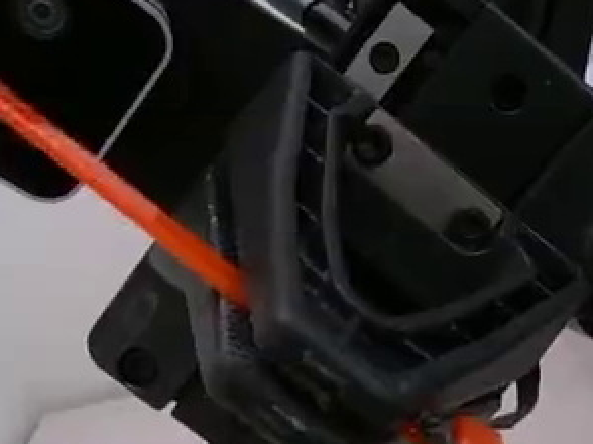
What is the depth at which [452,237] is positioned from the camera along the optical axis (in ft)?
0.437

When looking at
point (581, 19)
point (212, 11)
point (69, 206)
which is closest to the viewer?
point (212, 11)

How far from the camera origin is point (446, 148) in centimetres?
15.4

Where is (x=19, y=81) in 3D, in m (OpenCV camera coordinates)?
(-0.049, -0.024, 0.152)

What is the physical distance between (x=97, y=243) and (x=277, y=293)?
90.8 centimetres

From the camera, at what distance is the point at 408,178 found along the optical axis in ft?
0.441

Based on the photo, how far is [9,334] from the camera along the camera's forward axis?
3.276 ft

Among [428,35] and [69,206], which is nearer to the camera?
[428,35]

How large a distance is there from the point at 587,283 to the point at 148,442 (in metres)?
0.817

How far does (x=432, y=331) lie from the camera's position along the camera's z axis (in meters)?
0.103

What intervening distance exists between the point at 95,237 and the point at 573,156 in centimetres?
86.9

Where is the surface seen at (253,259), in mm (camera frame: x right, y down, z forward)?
(-5, 5, 96)

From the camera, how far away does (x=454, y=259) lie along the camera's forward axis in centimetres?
12.9

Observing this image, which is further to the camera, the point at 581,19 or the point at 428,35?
the point at 581,19

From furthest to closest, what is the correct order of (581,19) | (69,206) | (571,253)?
(69,206) → (581,19) → (571,253)

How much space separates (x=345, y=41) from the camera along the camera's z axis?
0.535 ft

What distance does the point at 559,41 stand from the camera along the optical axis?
235 mm

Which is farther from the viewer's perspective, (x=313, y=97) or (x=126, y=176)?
(x=126, y=176)

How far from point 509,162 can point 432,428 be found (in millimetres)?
67

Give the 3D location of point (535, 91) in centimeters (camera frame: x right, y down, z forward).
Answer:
(4.6, -2.5, 15.0)

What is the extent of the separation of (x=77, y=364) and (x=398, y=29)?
0.931 meters

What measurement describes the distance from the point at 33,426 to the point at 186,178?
92.5cm

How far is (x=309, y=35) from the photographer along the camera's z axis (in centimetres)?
17.6
